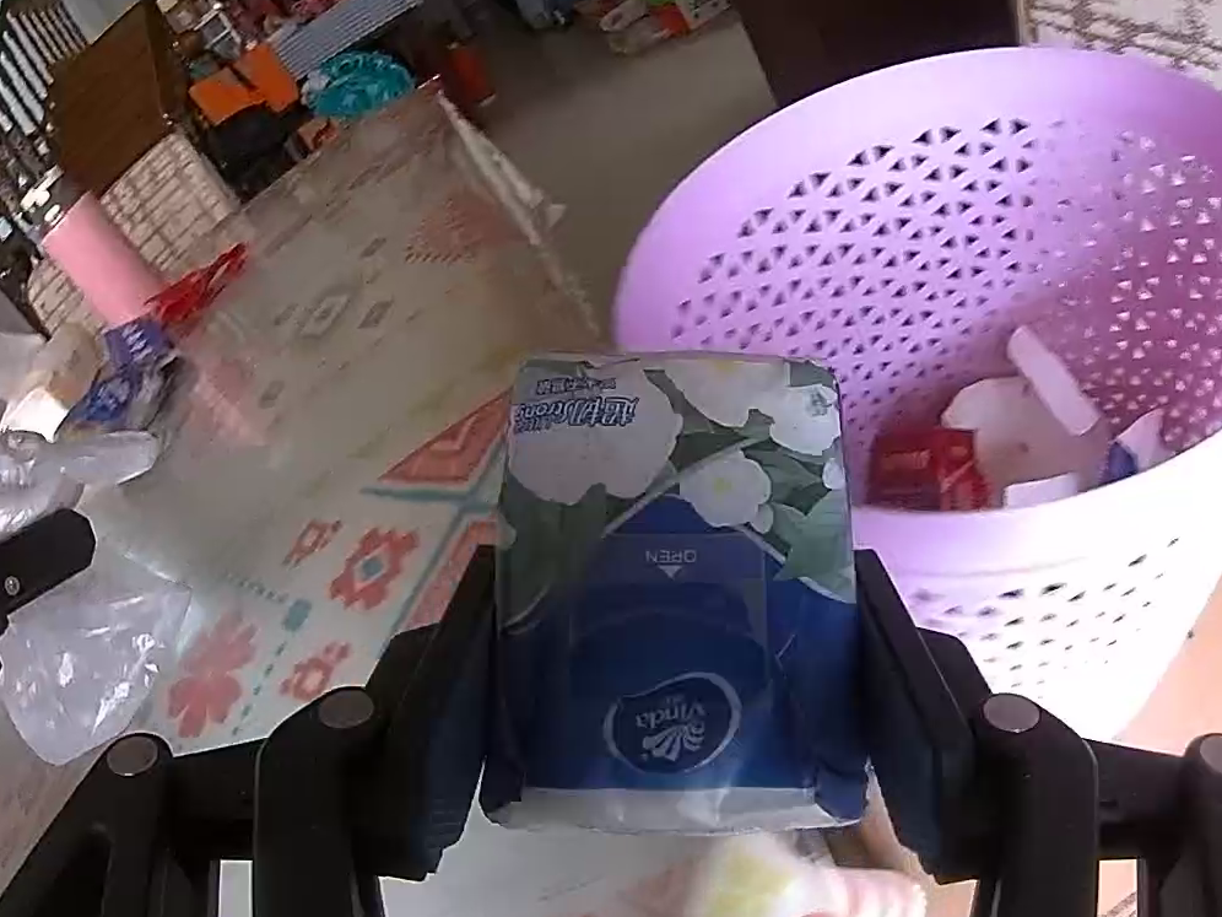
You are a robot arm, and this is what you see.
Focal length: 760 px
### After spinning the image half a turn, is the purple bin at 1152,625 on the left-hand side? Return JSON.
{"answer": "yes"}

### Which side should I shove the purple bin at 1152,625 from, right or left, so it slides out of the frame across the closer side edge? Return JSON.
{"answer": "left"}

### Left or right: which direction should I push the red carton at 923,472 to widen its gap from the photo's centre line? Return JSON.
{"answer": "right"}

